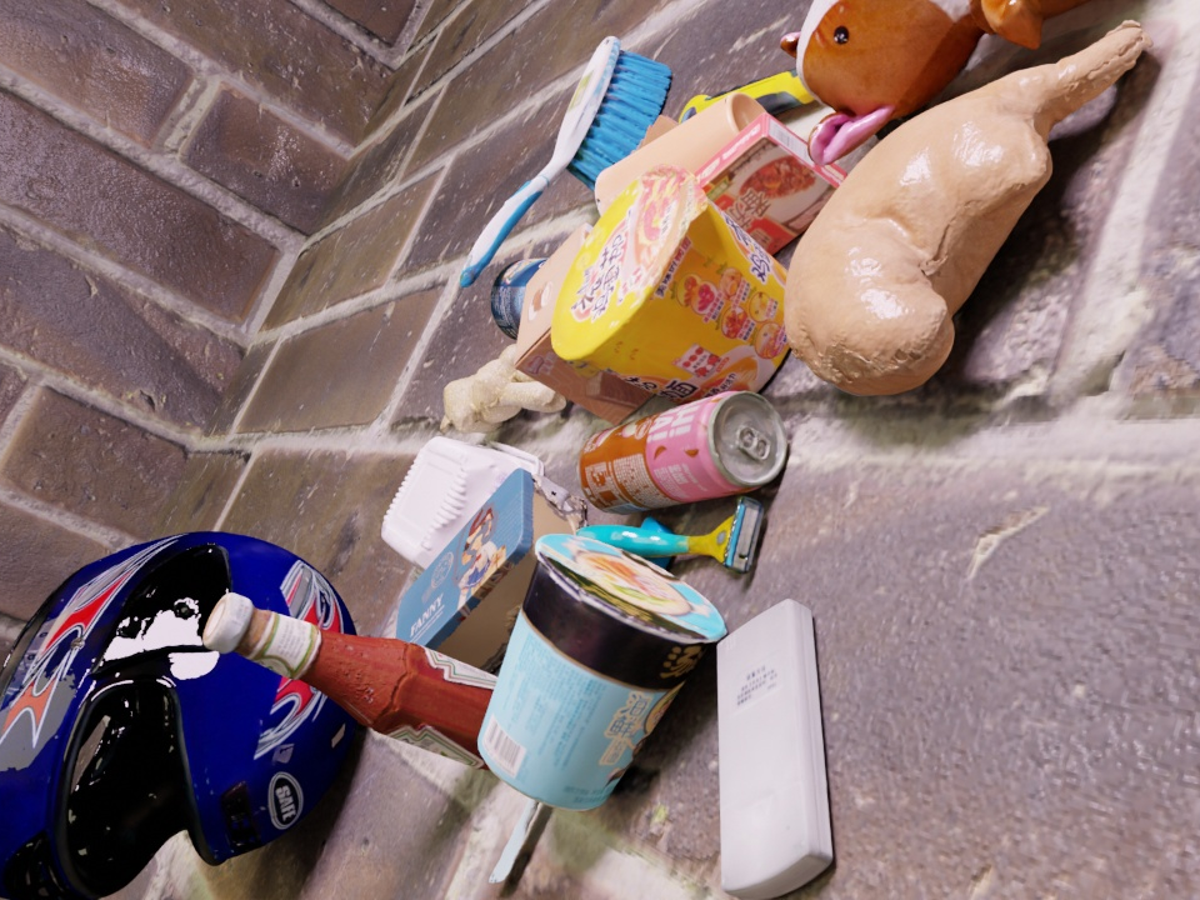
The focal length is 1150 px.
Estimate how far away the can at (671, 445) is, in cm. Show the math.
Opposite edges: (580, 481), (784, 429)
Actual size across the view ≈ 12.7 cm
Size in the image = √((784 − 580)² + (481 − 429)²) = 211 px
Distance = focal length × actual size ÷ size in the image = 1150 × 12.7 ÷ 211 = 69.2 cm
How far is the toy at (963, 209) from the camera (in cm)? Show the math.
Opposite edges: (1123, 23), (883, 395)
Actual size across the view ≈ 22.3 cm
Size in the image = √((1123 − 883)² + (395 − 23)²) = 443 px
Distance = focal length × actual size ÷ size in the image = 1150 × 22.3 ÷ 443 = 57.9 cm
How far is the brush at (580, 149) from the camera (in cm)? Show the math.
Opposite edges: (616, 37), (460, 287)
Actual size across the view ≈ 26.7 cm
Size in the image = √((616 − 460)² + (287 − 37)²) = 295 px
Distance = focal length × actual size ÷ size in the image = 1150 × 26.7 ÷ 295 = 104.1 cm
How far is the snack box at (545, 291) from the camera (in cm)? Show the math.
Opposite edges: (558, 247), (620, 422)
Actual size across the view ≈ 13.4 cm
Size in the image = √((620 − 558)² + (422 − 247)²) = 186 px
Distance = focal length × actual size ÷ size in the image = 1150 × 13.4 ÷ 186 = 82.8 cm
